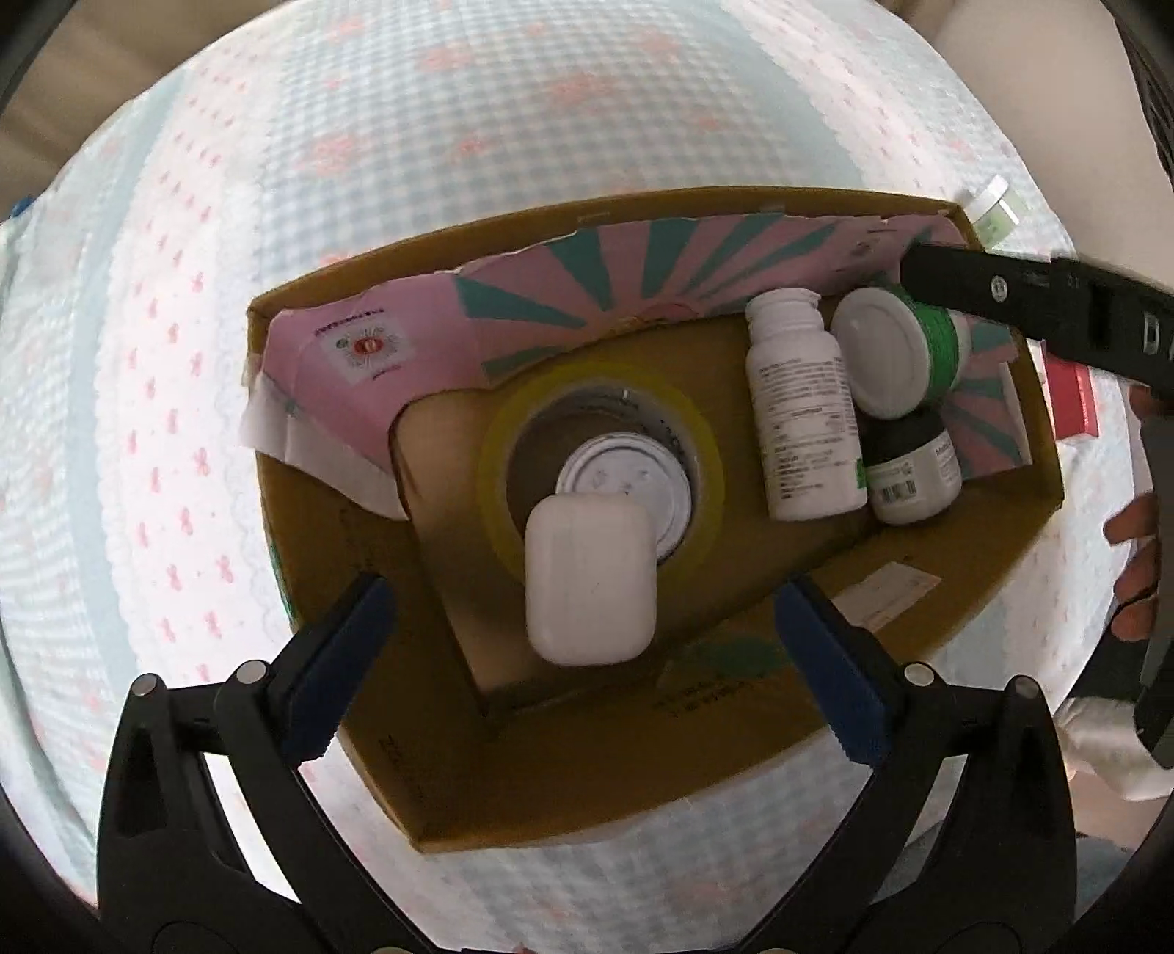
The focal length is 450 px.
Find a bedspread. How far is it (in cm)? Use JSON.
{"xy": [332, 130], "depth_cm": 18.0}
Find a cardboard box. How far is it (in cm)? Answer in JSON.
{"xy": [462, 766], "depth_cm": 12.3}
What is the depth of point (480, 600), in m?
0.169
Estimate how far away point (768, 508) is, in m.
0.185
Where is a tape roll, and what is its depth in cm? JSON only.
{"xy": [642, 402], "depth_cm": 16.2}
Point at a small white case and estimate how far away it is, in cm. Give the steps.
Location: (588, 544)
Edges: (525, 580), (655, 580)
Size in the image = 655 - 525 = 130 px
Real size ≈ 4.2 cm
Depth = focal length · real size / size in the image = 450 · 4.2 / 130 = 14.5 cm
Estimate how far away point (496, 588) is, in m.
0.170
